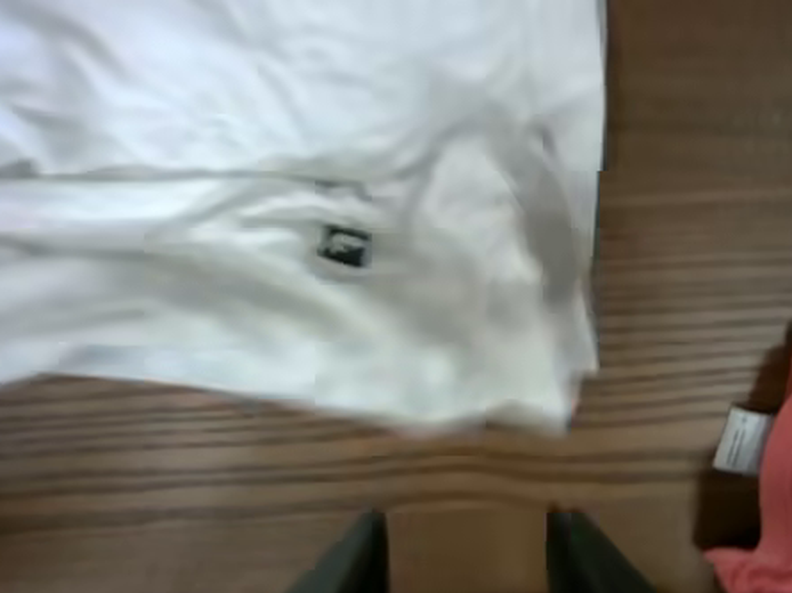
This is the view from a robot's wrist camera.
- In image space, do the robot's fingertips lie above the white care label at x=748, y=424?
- Nope.
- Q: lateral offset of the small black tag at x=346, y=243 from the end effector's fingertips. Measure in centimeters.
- Left by 5.5 cm.
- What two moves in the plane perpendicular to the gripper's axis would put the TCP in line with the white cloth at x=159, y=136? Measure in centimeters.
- Left by 12.3 cm and up by 4.4 cm.
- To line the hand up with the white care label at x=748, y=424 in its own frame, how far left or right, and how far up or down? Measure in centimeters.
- Right by 12.2 cm and down by 8.2 cm.
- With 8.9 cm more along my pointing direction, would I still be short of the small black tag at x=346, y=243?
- Yep.
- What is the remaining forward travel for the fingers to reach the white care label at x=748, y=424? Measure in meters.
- 0.149 m.
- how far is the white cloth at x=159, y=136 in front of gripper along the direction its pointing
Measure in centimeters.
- 15.4 cm.
